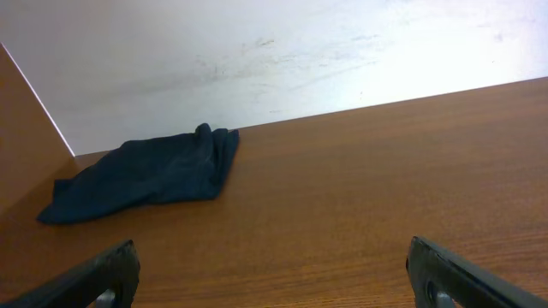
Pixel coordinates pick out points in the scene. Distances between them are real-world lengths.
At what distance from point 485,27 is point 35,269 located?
840 millimetres

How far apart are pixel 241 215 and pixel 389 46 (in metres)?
0.437

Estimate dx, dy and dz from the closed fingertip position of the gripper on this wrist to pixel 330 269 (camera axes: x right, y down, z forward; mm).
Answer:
(57, 83, 187)

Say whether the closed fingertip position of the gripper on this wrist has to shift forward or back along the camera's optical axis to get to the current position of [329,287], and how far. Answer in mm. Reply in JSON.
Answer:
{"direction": "forward", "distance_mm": 170}

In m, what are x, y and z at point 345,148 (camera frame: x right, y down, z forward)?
(0.122, -0.011, 0.482)

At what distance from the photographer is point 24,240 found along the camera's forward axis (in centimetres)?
42.5

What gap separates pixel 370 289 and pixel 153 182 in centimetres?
36.4

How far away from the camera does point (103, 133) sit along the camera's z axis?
656 mm

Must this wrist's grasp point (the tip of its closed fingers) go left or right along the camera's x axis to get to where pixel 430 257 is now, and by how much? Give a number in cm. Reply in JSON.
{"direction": "right", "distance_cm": 4.7}

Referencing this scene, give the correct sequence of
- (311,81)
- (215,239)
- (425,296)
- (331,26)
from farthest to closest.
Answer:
(311,81)
(331,26)
(215,239)
(425,296)

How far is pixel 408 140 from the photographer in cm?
46.4

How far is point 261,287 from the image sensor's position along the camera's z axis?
280mm

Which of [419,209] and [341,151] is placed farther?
[341,151]

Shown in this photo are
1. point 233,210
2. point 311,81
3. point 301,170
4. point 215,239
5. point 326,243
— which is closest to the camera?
point 326,243

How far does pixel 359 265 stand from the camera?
279mm

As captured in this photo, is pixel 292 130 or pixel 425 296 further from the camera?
pixel 292 130

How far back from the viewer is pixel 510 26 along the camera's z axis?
52.8 cm

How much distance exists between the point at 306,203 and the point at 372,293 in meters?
0.147

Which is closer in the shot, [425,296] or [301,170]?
[425,296]

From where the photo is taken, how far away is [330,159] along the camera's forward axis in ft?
1.513

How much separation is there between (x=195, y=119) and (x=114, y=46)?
21.4 centimetres

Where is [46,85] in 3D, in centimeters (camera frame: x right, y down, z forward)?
(-49.9, -15.2, 60.1)

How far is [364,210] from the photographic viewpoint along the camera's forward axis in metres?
0.346

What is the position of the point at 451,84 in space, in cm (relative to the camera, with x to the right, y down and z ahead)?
(37.4, -14.9, 58.4)

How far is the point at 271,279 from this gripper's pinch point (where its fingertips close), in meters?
0.212

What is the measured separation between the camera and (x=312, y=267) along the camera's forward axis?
0.288 m

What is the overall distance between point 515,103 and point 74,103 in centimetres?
89.8
